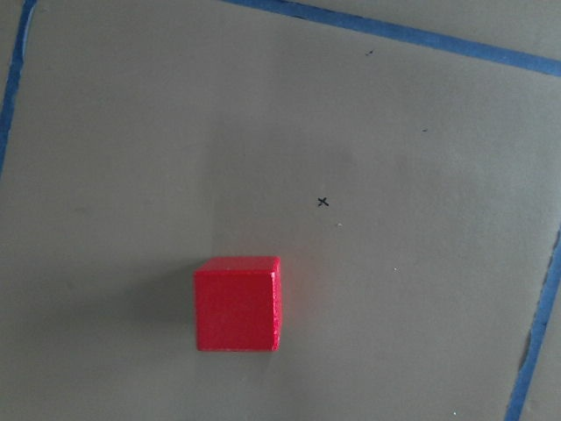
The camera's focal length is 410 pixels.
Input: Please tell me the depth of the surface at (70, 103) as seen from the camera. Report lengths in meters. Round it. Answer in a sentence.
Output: Relative to the camera, the surface at (70, 103) sits at a depth of 0.29 meters.
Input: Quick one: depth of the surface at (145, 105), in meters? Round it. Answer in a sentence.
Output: From where the picture was taken, the surface at (145, 105) is about 0.29 meters away.
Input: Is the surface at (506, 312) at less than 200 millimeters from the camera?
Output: No.
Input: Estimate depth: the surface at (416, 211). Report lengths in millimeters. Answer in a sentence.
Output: The camera sees the surface at (416, 211) at a depth of 281 millimeters.
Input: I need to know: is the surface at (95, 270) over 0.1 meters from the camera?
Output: Yes.
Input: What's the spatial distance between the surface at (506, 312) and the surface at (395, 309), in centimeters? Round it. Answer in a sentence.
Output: From the surface at (506, 312) to the surface at (395, 309) it is 8 centimeters.
